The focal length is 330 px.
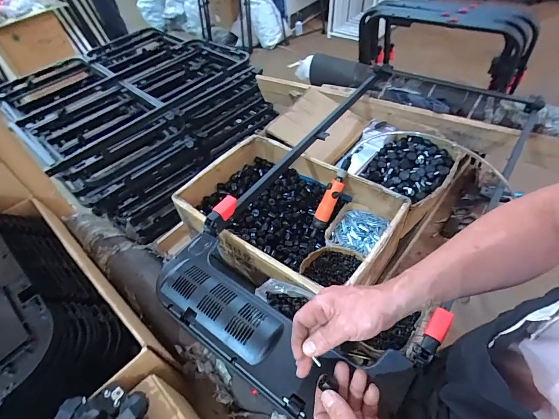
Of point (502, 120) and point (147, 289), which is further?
point (502, 120)

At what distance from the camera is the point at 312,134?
3.071 ft

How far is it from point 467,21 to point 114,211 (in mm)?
1455

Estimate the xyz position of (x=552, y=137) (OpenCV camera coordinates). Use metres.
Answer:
(0.746, -0.196, 0.909)

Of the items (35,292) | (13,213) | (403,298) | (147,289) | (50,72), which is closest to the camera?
(403,298)

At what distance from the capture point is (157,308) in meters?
0.666

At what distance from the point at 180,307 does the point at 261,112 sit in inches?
57.98

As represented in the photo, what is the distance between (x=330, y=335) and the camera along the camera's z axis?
0.421 m

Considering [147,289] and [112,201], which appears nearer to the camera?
[147,289]

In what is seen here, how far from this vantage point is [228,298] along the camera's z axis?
60.4cm

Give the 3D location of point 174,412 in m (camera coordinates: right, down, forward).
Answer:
(-0.151, 0.293, 0.479)

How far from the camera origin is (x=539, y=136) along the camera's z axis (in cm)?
91.1

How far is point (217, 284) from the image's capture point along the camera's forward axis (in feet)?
2.046

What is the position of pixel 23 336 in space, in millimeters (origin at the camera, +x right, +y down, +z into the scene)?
(-366, 181, 474)

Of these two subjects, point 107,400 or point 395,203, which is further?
point 395,203

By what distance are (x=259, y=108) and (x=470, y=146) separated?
1158 millimetres

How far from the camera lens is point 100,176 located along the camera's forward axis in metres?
1.347

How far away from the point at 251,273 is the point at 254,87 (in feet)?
4.003

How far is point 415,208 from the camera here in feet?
2.793

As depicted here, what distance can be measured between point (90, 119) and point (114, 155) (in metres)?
0.679

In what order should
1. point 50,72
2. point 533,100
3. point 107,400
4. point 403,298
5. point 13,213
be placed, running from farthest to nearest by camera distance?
1. point 50,72
2. point 533,100
3. point 13,213
4. point 107,400
5. point 403,298

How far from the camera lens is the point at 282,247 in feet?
2.954

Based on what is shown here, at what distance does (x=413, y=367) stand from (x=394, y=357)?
0.030 meters
